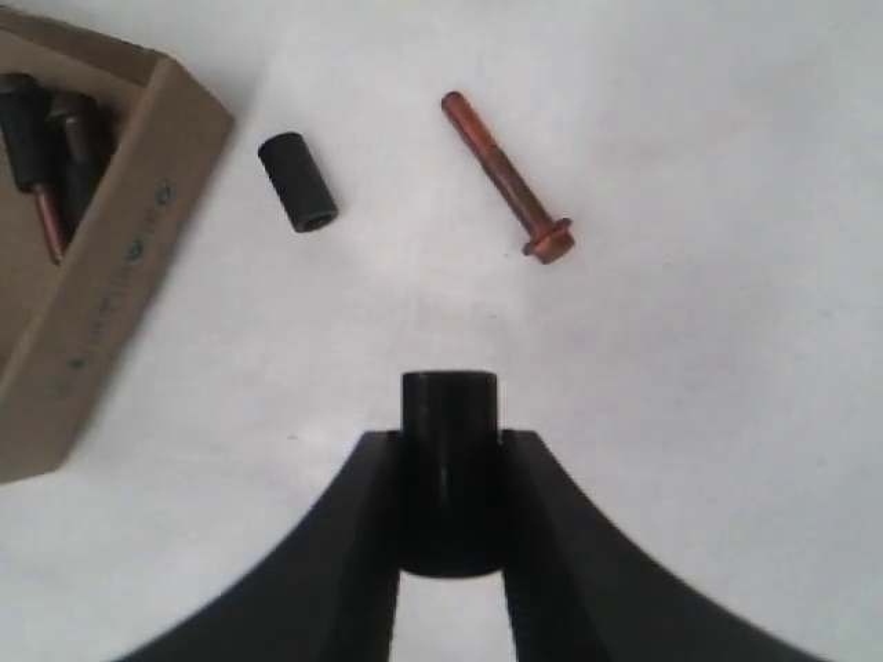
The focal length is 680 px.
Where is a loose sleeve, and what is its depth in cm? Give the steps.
Location: (298, 182)
Opposite edges: (274, 135), (321, 228)
Size in the image = sqrt((321 - 274)^2 + (228 - 135)^2) = 104 px
Actual size ≈ 3.9 cm
Distance = focal length * actual size / size in the image = 680 * 3.9 / 104 = 25.5 cm
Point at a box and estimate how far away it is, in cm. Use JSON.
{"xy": [112, 290], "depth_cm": 24.9}
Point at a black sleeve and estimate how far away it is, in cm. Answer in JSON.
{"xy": [449, 476], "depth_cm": 10.7}
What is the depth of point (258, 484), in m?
0.265
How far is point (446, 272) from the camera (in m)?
0.270
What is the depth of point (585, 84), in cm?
27.4
